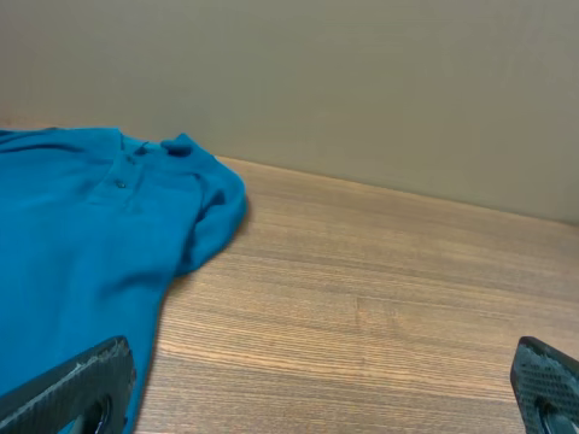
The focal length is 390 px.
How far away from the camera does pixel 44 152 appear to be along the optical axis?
0.443 meters

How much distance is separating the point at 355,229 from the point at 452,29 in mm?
291

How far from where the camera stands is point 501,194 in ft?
2.037

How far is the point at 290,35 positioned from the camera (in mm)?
513

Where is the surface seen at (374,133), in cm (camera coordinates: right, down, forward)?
(12.9, -12.6, 57.9)

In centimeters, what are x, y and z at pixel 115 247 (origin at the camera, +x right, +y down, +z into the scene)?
(-14.2, 2.5, 33.5)

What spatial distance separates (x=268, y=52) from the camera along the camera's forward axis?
20.74 inches

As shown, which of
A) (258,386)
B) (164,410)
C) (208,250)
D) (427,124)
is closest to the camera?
(164,410)

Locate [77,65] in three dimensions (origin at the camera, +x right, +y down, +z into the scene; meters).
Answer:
(-0.286, -0.206, 0.559)

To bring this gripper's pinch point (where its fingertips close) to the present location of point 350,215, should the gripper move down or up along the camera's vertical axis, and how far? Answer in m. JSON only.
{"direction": "up", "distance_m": 0.036}

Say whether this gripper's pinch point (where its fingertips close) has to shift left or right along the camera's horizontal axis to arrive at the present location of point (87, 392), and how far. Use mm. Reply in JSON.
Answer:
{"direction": "left", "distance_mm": 48}

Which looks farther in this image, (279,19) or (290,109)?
(290,109)

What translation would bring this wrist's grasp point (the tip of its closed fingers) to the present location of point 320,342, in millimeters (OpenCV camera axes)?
(18, 71, 230)

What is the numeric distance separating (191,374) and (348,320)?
143 mm

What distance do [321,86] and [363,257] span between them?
0.254 meters

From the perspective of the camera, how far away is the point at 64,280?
303 millimetres

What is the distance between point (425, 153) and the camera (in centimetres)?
59.0

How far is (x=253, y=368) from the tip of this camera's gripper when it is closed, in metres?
0.218

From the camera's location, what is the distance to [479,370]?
12.78 inches

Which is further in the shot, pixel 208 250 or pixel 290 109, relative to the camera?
pixel 290 109

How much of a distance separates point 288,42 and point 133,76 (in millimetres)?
221

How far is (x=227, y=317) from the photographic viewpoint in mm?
334

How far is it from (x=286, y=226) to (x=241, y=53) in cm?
24.4

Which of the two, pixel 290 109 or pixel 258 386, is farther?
pixel 290 109

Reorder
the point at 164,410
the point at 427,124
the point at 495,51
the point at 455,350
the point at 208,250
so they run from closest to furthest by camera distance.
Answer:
the point at 164,410 → the point at 455,350 → the point at 208,250 → the point at 495,51 → the point at 427,124

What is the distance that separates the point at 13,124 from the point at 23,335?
1.457 feet

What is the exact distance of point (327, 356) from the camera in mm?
315
